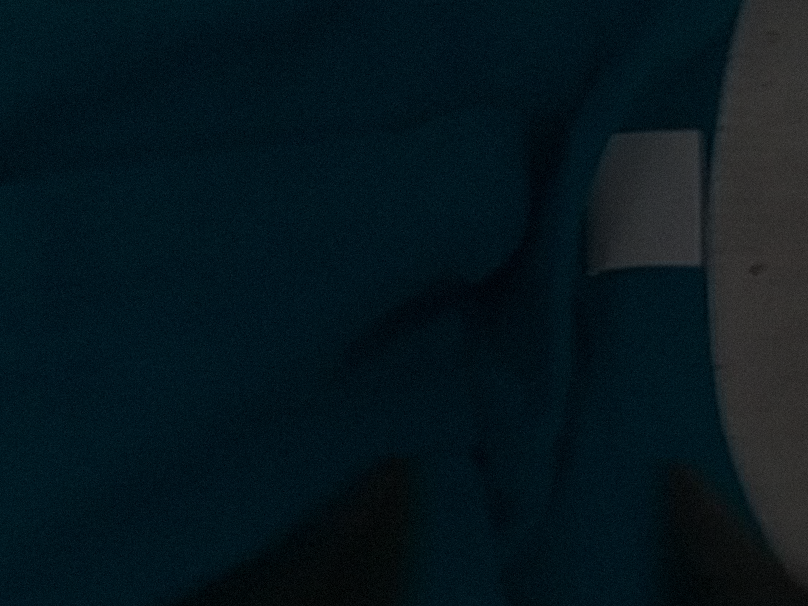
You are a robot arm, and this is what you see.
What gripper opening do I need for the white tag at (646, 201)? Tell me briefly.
The white tag at (646, 201) has a width of 0.8 in.
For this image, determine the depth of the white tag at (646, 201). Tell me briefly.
The white tag at (646, 201) appears at a camera distance of 8.4 in.
